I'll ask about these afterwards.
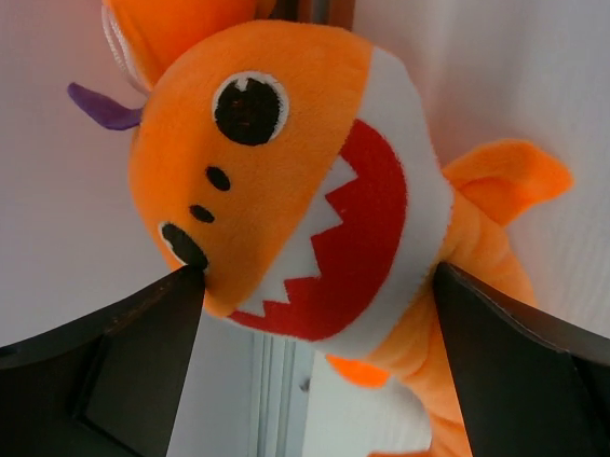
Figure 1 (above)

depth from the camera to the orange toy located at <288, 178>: It's about 12.2 centimeters away.
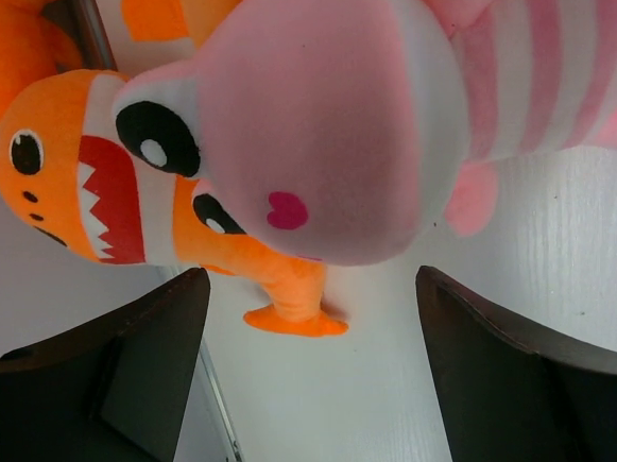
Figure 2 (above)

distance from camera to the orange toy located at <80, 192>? The orange toy located at <80, 192> sits about 20.3 centimeters away.
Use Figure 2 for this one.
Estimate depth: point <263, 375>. The camera is 33.6 centimeters from point <263, 375>.
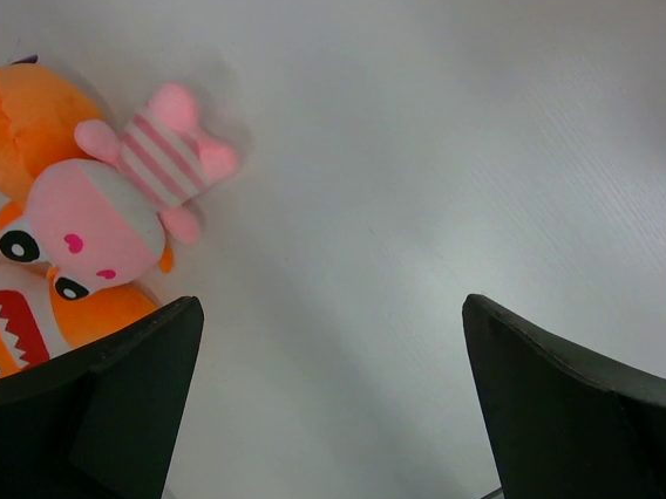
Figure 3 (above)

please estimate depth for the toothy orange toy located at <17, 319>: Somewhere near 40.4 centimeters.
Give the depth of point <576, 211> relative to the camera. It's 39.8 centimeters away.
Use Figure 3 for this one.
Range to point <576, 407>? Close to 8.0 centimeters.
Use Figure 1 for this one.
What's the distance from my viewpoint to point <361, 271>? It's about 12.8 centimeters away.
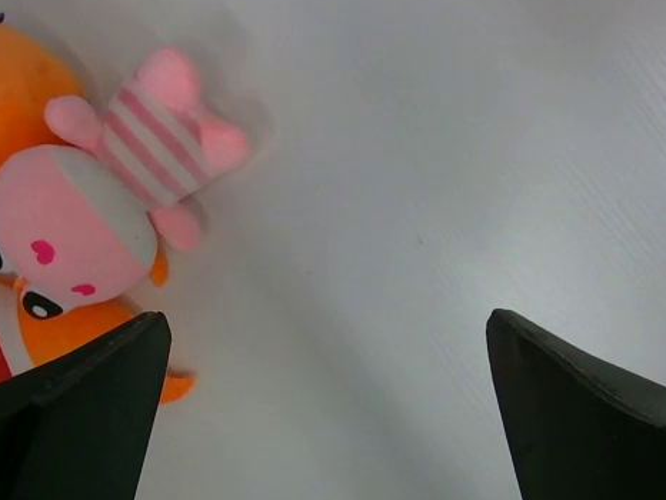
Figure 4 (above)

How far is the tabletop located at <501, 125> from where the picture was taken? The depth is 38.1 centimeters.
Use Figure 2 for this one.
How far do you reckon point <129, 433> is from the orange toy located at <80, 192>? That's roughly 15.1 centimeters.
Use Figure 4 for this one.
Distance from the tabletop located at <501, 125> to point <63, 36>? Close to 34.6 centimeters.
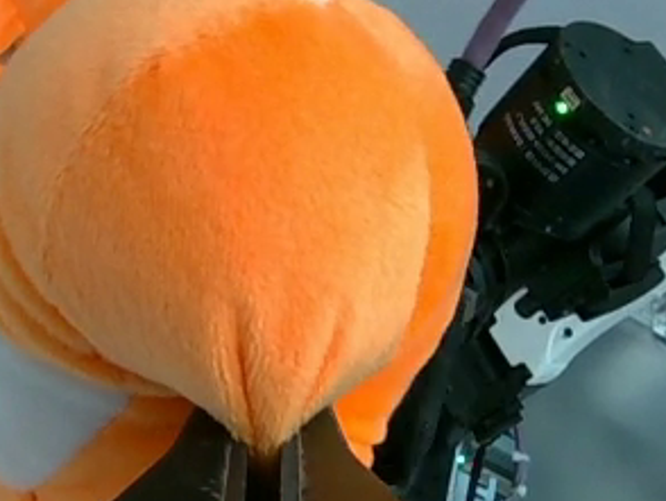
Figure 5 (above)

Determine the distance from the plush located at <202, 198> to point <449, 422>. That's roughly 63.5 centimeters.
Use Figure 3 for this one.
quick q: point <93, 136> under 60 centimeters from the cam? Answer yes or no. Yes
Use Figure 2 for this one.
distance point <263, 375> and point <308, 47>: Somewhere around 28.7 centimeters.
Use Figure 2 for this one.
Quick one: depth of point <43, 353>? Looks like 7.5 centimeters.
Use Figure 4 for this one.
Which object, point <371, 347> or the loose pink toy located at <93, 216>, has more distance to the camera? The farther one is point <371, 347>.
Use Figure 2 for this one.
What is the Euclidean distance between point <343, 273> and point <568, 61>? I get 17.2 centimeters.
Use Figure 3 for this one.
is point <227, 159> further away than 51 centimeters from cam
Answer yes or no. No
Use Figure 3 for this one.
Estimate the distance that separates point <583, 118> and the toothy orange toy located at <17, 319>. The distance is about 52.6 centimeters.
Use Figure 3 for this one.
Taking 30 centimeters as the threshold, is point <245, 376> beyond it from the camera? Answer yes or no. Yes
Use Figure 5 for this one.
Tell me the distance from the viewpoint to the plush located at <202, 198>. The plush located at <202, 198> sits about 11.4 centimeters away.
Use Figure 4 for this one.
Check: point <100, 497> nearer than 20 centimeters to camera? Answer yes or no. Yes
